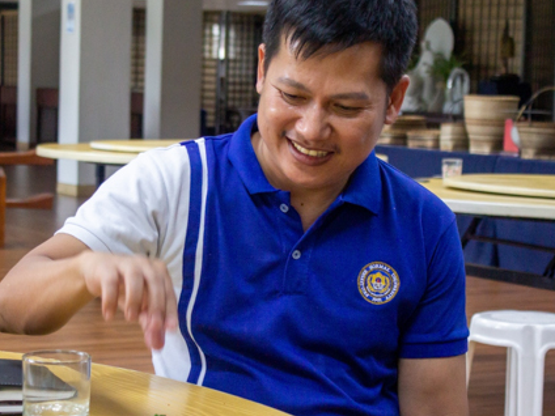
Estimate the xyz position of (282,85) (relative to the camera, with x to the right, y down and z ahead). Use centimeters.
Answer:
(1, -16, 139)

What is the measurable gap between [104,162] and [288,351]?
4.40m

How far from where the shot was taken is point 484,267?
397 cm

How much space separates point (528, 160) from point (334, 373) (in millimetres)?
4862

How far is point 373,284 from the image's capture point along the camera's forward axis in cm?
141

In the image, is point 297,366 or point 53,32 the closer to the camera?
point 297,366

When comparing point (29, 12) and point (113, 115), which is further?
point (29, 12)

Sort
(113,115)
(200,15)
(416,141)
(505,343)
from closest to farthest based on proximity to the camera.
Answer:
(505,343)
(416,141)
(113,115)
(200,15)

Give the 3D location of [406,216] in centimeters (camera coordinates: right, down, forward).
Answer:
(18, 1, 147)

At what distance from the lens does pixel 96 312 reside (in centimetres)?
531

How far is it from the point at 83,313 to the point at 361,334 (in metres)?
3.96

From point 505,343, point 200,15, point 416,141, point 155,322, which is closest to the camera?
point 155,322

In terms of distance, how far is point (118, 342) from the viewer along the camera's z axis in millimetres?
4533

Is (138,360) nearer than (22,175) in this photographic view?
Yes

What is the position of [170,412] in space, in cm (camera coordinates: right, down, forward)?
(-13, 24, 127)

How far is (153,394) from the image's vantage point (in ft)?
4.44

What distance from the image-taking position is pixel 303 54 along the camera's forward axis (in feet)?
4.46

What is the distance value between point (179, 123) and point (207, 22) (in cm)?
409

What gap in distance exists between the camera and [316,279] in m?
1.39

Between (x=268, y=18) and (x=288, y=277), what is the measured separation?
341 mm

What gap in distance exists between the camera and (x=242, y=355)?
1.41 metres

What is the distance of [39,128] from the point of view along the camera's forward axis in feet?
56.6

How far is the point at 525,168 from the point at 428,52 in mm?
5663
